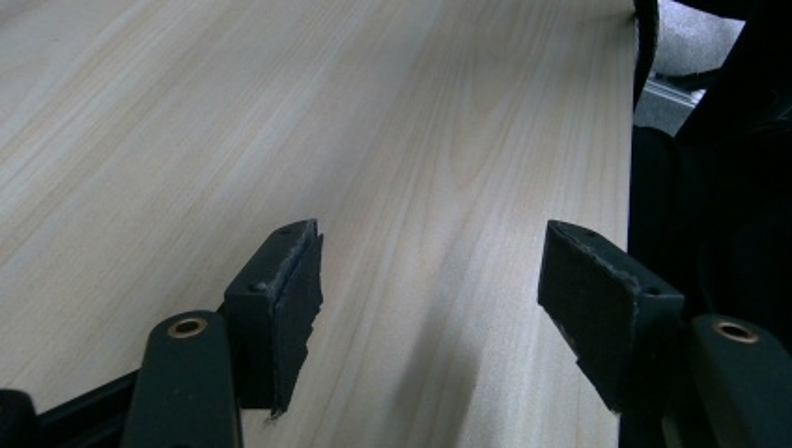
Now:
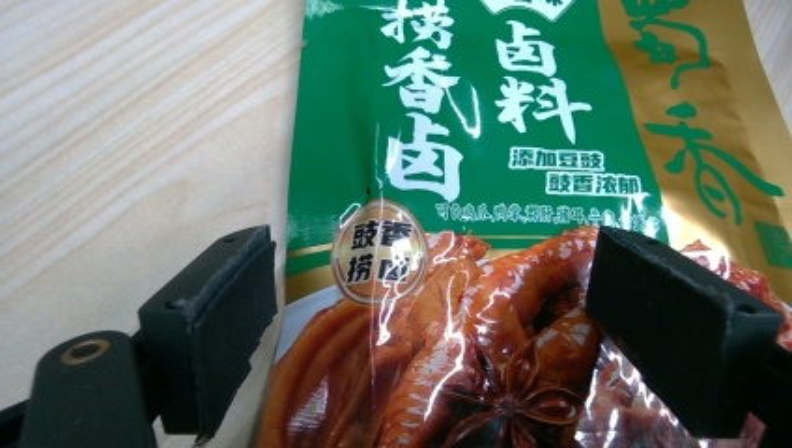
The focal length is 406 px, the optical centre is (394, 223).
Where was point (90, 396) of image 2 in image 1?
on the gripper
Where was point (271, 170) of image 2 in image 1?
out of view
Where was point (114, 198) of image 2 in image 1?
out of view
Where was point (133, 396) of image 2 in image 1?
on the gripper
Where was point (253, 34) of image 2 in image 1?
out of view
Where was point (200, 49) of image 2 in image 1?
out of view
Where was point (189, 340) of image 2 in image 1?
on the gripper
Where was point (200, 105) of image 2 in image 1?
out of view
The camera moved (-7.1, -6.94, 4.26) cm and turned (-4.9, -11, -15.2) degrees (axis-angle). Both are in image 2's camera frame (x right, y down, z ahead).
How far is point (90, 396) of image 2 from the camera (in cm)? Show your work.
Match in image 1: it moves with the camera, so can't triangulate
Depth ~ 4.9 cm
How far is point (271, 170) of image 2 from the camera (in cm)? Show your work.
Match in image 1: out of view, so can't triangulate
Depth ~ 11.6 cm
